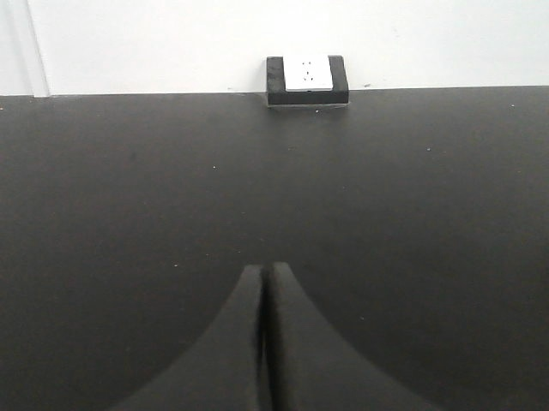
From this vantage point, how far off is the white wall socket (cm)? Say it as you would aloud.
seventy-eight centimetres

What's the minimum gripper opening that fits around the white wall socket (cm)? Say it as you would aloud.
nine centimetres

